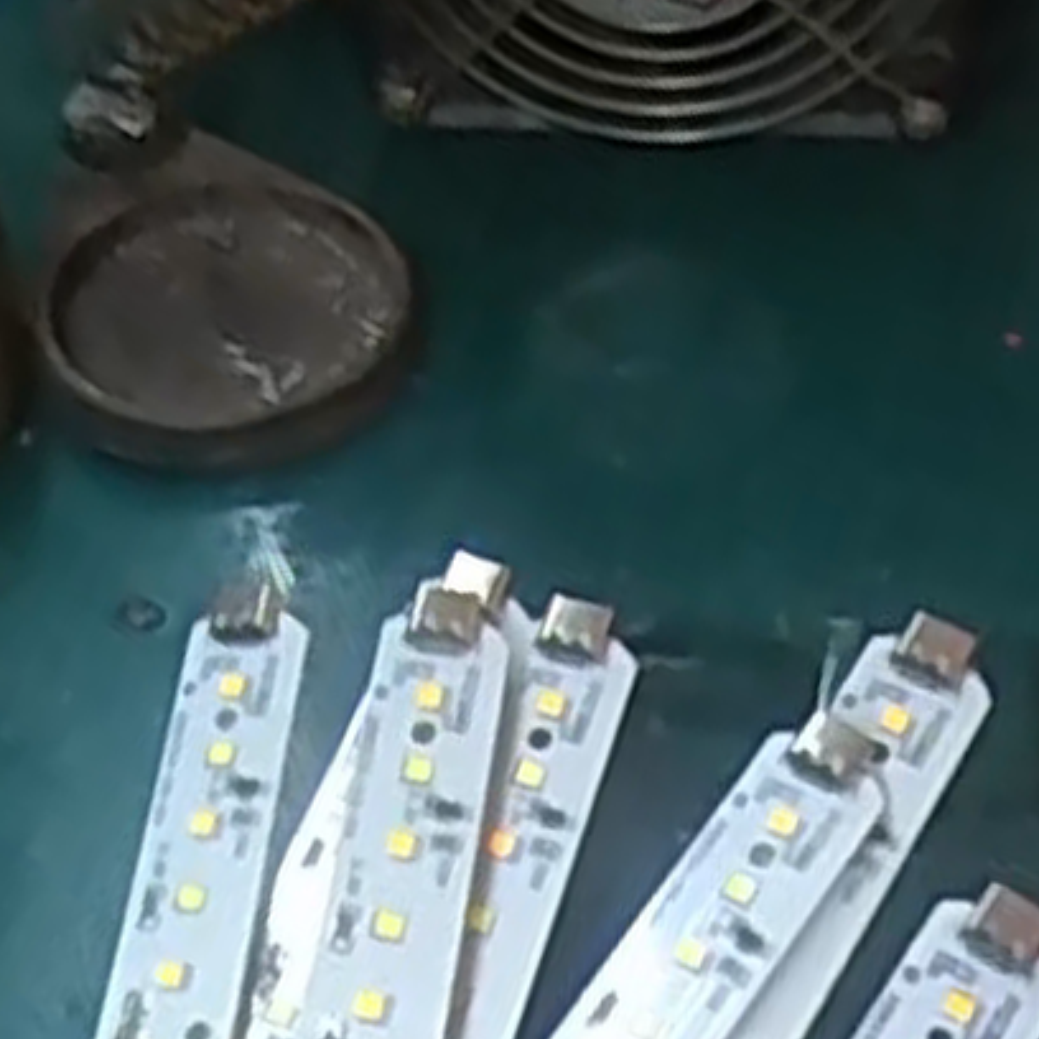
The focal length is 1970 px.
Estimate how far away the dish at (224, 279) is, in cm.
36.4
